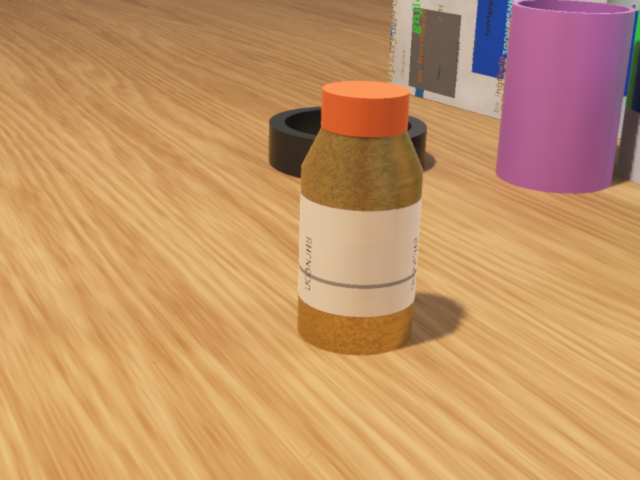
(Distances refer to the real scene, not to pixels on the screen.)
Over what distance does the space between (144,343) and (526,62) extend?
0.283 meters

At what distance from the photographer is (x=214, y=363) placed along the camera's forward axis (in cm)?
32.9

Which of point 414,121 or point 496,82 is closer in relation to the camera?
point 414,121

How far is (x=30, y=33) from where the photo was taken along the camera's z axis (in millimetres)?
1024

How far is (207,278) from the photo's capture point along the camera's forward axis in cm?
40.0

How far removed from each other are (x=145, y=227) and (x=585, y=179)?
24.4 cm

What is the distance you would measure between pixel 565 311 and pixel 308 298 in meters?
0.109

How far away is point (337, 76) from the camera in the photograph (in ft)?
2.769

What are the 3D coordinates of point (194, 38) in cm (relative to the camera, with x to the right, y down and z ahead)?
(-13.5, -21.7, 102.8)

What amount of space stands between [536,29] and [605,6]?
0.210 feet

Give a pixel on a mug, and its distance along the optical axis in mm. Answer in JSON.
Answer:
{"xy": [563, 94], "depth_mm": 513}

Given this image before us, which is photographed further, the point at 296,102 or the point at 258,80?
the point at 258,80

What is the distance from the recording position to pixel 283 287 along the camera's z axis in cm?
39.3

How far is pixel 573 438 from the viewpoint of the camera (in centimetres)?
29.0

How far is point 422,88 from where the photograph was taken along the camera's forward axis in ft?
2.501

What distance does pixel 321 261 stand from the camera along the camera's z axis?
0.330 m

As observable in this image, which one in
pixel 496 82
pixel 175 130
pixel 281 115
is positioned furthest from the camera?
pixel 496 82

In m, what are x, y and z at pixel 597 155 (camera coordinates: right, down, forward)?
(0.153, -0.047, 0.527)
